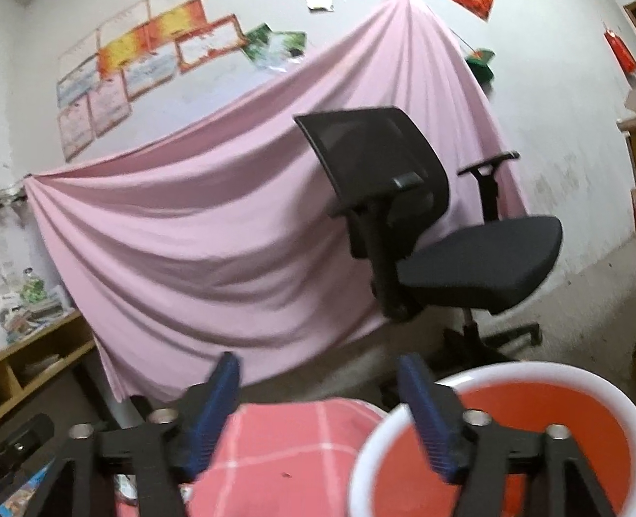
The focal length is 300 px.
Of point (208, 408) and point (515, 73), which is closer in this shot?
point (208, 408)

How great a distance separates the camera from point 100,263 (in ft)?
3.018

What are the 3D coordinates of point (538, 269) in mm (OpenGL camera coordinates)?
(430, -14, -474)

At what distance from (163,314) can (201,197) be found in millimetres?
436

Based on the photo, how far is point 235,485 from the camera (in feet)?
0.731

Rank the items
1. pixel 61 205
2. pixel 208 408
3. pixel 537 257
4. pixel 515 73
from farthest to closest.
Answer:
pixel 515 73 → pixel 61 205 → pixel 537 257 → pixel 208 408

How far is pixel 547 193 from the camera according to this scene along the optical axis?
108.2 cm

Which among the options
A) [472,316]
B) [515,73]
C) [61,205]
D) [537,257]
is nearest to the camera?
[537,257]

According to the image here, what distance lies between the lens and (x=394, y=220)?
0.886m

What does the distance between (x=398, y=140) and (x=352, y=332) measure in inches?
26.44

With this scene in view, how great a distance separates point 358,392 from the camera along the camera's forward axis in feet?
3.549

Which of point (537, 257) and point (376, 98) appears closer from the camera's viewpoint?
point (537, 257)

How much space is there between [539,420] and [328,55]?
1193 millimetres

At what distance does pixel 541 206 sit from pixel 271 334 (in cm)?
128.9

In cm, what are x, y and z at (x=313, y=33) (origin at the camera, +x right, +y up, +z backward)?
(-1.5, 89.5, -95.4)

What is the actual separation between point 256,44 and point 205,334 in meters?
1.119

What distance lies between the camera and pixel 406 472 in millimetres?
236

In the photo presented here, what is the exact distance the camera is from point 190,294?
3.223ft

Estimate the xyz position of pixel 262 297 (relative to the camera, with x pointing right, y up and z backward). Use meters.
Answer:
(-0.190, -0.131, -1.004)

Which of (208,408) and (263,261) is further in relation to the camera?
(263,261)

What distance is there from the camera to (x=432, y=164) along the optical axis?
0.920 metres

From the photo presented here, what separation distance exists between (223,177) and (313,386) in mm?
847

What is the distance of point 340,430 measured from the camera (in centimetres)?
28.6
